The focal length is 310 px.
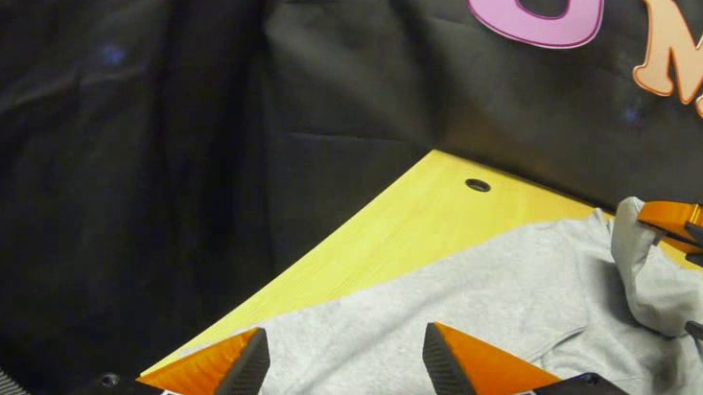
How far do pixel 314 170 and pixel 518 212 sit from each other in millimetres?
468

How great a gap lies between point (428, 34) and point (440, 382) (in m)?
0.667

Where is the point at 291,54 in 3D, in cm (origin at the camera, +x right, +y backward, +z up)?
(-13.2, -59.8, 35.8)

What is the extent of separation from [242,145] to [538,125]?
0.638 meters

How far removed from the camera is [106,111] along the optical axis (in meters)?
0.304

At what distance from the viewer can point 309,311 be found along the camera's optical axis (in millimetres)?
262

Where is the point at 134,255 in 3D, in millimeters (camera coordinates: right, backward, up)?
(-359, -408, -108)

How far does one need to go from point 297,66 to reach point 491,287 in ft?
1.981

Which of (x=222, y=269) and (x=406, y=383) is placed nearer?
(x=406, y=383)

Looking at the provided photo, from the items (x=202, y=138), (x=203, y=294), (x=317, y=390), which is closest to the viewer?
(x=317, y=390)

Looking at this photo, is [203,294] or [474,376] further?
[203,294]

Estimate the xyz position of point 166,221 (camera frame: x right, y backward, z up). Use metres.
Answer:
(-0.323, -0.465, -0.047)

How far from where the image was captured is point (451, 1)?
0.490 meters

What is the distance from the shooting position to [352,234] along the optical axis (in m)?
0.378

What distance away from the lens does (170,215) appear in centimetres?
47.2

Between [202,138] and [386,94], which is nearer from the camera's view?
[202,138]

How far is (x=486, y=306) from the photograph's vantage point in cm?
27.9

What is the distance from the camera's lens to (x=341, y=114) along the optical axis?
2.170ft

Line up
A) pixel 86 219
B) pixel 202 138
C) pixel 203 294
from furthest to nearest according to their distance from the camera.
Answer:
1. pixel 203 294
2. pixel 202 138
3. pixel 86 219

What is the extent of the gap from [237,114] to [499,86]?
545 millimetres

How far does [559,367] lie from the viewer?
0.644ft

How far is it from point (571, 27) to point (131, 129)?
785 mm

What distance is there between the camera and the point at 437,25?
0.530 m
